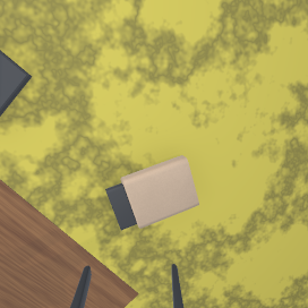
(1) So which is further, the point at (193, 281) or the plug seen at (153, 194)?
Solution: point at (193, 281)
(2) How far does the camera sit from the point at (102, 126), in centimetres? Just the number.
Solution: 17.5
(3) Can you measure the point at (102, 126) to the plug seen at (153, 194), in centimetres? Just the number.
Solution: 4.5
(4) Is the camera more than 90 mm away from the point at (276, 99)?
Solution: yes
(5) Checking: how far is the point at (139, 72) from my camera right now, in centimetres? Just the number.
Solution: 17.5
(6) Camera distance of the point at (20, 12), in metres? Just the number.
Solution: 0.157
